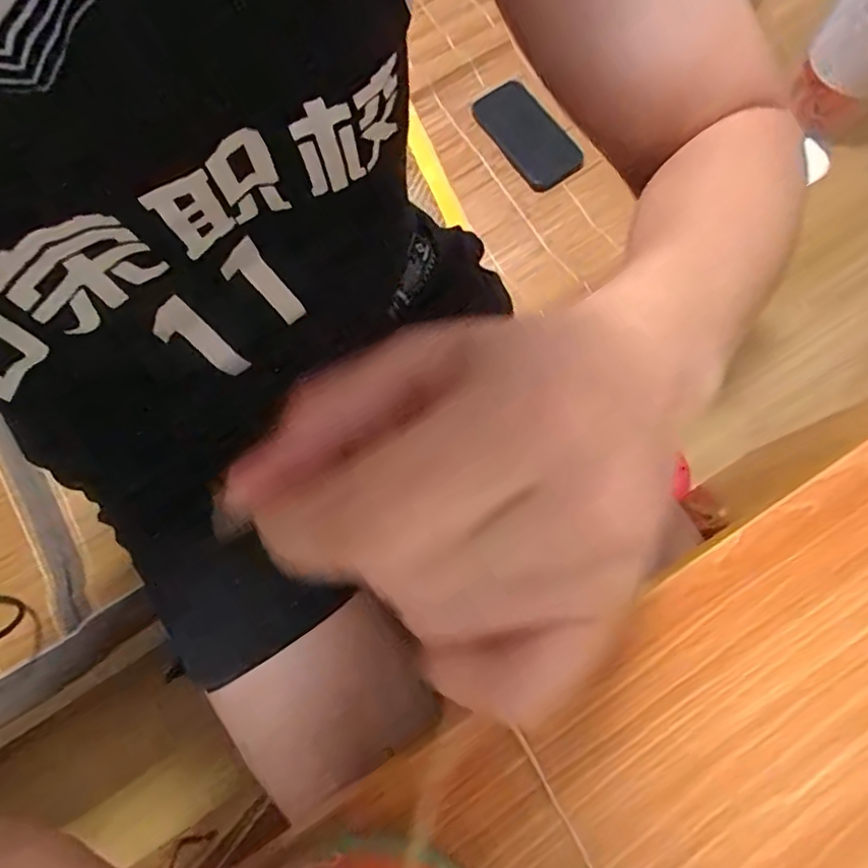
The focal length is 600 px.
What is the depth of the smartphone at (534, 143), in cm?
74.7
